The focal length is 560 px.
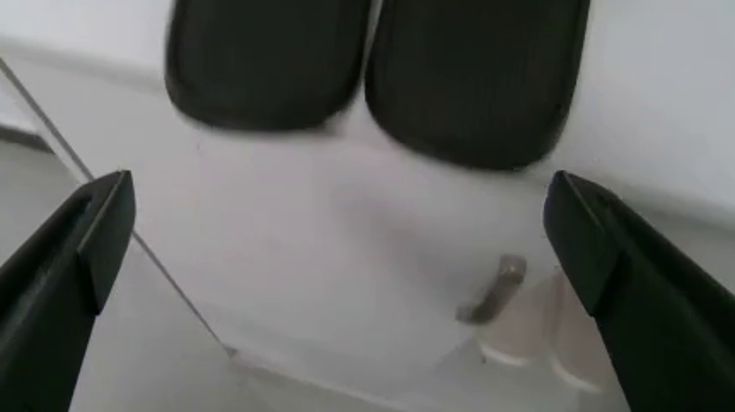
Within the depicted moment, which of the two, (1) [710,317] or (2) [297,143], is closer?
(1) [710,317]

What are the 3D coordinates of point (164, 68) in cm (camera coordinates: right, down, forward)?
(-8.4, -5.7, 22.3)

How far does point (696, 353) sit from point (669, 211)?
7.18 inches

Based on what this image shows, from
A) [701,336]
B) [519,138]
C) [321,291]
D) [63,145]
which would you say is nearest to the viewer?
[701,336]

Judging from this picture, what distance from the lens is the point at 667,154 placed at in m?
0.245

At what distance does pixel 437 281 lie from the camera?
364mm

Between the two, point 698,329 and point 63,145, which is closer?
point 698,329

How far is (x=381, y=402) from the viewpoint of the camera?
39.11 inches

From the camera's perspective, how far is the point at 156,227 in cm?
39.7

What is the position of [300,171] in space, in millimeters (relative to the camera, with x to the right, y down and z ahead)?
(-33, -17, 272)

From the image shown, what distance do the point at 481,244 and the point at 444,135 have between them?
0.330 feet

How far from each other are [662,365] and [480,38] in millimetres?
170

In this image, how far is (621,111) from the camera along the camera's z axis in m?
0.252

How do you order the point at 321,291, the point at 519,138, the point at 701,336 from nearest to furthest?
1. the point at 701,336
2. the point at 519,138
3. the point at 321,291

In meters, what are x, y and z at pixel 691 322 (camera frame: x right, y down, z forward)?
(0.048, 0.017, 0.087)

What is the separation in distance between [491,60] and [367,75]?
0.165 ft

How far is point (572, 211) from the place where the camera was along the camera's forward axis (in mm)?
122

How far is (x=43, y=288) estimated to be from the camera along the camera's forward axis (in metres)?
0.084

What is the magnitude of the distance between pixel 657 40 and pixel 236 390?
895 millimetres

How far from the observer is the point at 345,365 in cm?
70.9

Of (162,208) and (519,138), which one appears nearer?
(519,138)

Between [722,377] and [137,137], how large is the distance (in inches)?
10.48

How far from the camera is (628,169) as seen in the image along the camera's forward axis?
23.9 centimetres
